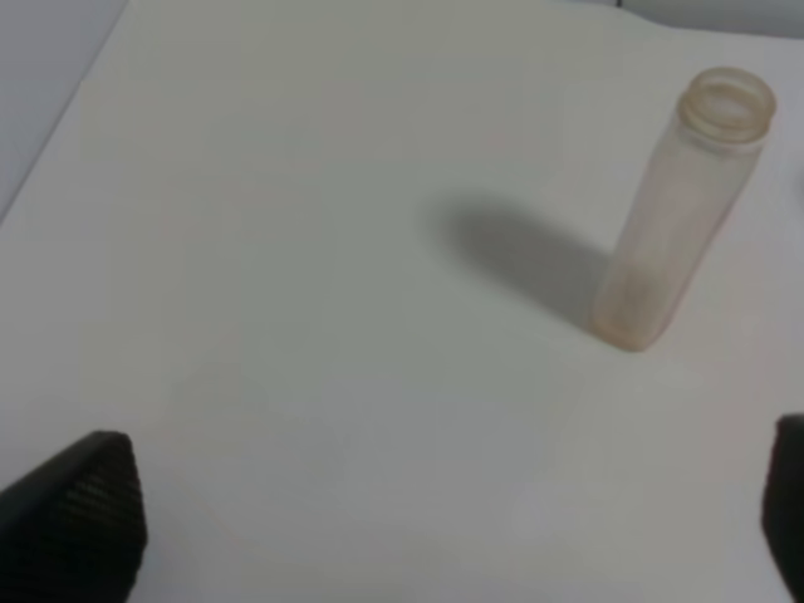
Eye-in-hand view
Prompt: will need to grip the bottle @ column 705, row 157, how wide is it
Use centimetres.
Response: 3.6 cm.

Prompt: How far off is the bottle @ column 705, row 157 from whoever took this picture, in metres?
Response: 0.297 m.

